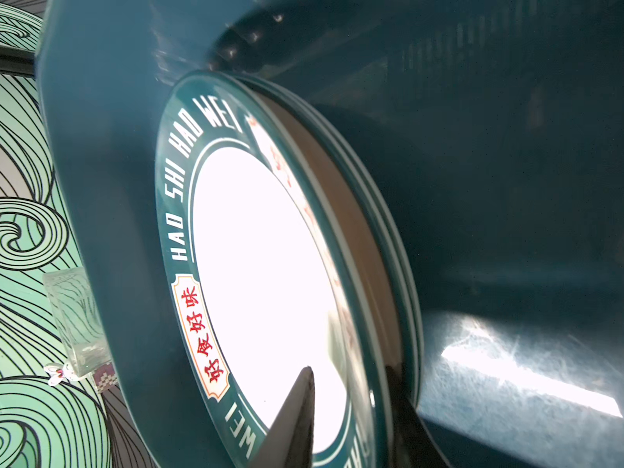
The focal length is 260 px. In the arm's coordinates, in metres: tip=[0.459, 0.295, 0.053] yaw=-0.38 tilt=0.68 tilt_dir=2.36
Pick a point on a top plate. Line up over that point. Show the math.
Top plate: at (259, 259)
Where the gripper would land: (391, 328)
Gap right in the picture ≈ -0.068 m
Gap up in the picture ≈ 0.025 m
Picture right, in the arm's axes = (cos(yaw), sin(yaw)) = (cos(-0.38), sin(-0.38)) = (0.929, -0.371)
Picture up, in the arm's axes = (-sin(yaw), cos(yaw)) = (0.371, 0.929)
Move = gap right · picture right + gap up · picture up = -0.068 · (0.929, -0.371) + 0.025 · (0.371, 0.929) = (-0.054, 0.048) m
New position = tip + move = (0.459, 0.295) + (-0.054, 0.048) = (0.405, 0.343) m
Distance to move = √((-0.054)² + 0.048²) = 0.072 m
Lined up already (within 0.02 m)? 0.072 ≥ 0.02, so no
